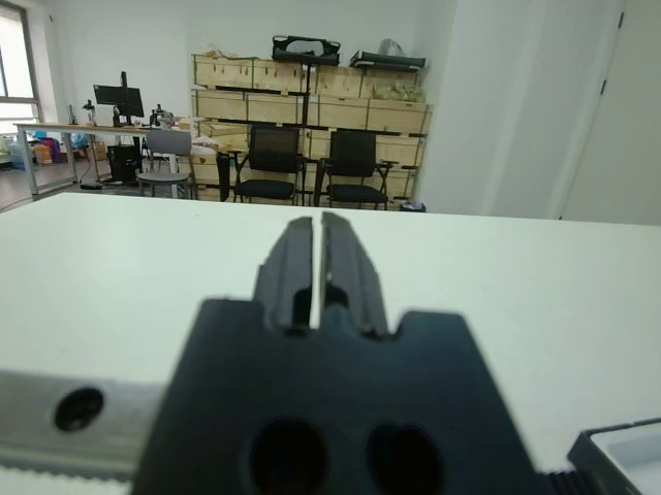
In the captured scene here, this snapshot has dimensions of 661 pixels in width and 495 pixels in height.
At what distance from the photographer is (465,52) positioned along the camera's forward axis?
2.412 m

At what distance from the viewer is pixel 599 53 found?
6.806ft

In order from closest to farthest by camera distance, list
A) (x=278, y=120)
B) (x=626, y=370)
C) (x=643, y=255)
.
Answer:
(x=626, y=370) < (x=643, y=255) < (x=278, y=120)

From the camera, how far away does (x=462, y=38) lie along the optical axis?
2.394m

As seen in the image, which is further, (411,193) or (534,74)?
(411,193)

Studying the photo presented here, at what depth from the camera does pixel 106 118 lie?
306.5 cm

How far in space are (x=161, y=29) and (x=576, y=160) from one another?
13.648 feet

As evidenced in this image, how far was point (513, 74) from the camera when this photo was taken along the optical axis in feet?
7.643

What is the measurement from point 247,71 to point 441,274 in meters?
3.040

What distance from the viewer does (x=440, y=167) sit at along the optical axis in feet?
8.971

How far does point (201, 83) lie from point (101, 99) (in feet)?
3.562

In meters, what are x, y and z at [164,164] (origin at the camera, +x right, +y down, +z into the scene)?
(-1.491, -0.845, 3.014)

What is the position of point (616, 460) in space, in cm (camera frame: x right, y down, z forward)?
(15.3, 10.8, 14.5)

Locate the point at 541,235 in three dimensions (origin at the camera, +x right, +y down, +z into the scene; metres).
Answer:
(0.460, -0.028, 0.616)

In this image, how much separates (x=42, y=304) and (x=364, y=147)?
2.767 m

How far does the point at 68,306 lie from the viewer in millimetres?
281

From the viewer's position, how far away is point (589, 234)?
650 millimetres

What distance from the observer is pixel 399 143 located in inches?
115.41

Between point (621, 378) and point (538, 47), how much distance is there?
2871 millimetres

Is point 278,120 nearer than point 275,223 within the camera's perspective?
No

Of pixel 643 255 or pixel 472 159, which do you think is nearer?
pixel 643 255

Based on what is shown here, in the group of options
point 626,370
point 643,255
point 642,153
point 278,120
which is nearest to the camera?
point 626,370

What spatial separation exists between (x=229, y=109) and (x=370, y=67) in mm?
1387
